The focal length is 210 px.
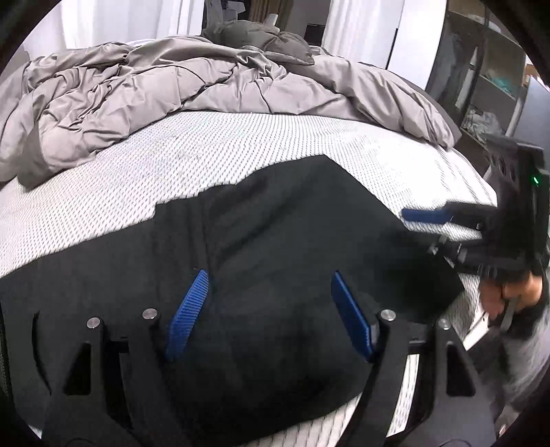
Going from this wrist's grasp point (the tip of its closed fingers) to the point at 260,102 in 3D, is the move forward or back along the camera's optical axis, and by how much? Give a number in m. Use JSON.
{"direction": "forward", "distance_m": 0.394}

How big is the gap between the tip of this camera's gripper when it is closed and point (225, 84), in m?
0.609

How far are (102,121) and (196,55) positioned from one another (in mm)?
368

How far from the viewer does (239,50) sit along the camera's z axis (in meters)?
0.528

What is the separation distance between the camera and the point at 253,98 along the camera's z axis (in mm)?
524

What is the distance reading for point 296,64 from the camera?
0.550 m

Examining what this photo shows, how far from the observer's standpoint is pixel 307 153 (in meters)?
0.398

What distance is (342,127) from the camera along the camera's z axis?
535mm

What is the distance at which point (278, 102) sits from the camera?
20.82 inches

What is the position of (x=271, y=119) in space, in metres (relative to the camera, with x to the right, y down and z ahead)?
(0.004, -0.254, 0.511)

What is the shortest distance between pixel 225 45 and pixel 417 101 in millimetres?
770

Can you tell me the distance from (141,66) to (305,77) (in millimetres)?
571

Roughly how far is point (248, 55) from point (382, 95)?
0.465 metres

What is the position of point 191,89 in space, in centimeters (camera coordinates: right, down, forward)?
(-22.4, -36.6, 49.9)

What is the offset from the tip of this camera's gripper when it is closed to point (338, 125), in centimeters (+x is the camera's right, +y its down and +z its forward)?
(19.6, -29.6, 41.0)

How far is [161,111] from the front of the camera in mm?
470

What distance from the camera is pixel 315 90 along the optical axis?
0.541 m

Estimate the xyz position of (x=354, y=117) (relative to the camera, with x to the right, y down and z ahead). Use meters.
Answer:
(0.276, -0.323, 0.591)

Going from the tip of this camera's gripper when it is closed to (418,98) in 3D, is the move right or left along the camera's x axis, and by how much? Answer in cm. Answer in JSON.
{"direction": "right", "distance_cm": 54.9}

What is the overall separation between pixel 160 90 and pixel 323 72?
0.496m

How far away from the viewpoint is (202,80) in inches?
20.04

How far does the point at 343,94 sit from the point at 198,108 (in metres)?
0.453
